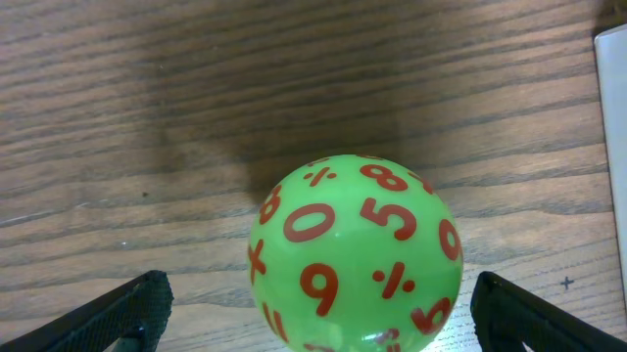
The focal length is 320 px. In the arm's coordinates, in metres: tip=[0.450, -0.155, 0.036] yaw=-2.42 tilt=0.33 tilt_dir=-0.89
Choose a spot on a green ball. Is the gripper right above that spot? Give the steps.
Green ball: pixel (356, 257)
Where the gripper would land: (312, 289)
Offset right in the picture ~ 0.009 m
Offset up in the picture ~ 0.018 m
Picture right, in the arm's axes = (cos(yaw), sin(yaw)) = (cos(-2.42), sin(-2.42)) = (-0.751, -0.661)
Picture up, in the arm's axes = (-sin(yaw), cos(yaw)) = (0.661, -0.751)
Move = offset right * picture right + offset up * picture up = 0.009 * (-0.751, -0.661) + 0.018 * (0.661, -0.751) = (0.005, -0.019) m
New position = tip + move = (0.450, -0.155) + (0.005, -0.019) = (0.455, -0.174) m
Distance to move = sqrt(0.005**2 + (-0.019)**2) = 0.01965 m
Lined up (within 0.02 m)? 0.01965 < 0.02, so yes
